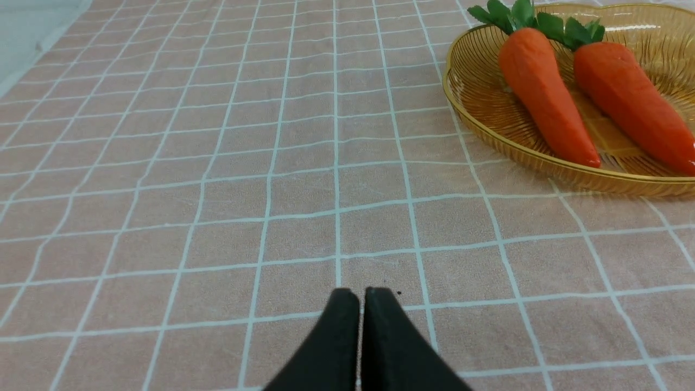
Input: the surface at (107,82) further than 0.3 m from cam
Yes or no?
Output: yes
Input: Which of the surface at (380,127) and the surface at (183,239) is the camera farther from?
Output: the surface at (380,127)
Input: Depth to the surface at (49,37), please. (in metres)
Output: 0.592 m
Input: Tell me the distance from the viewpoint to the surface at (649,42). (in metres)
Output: 0.410 m
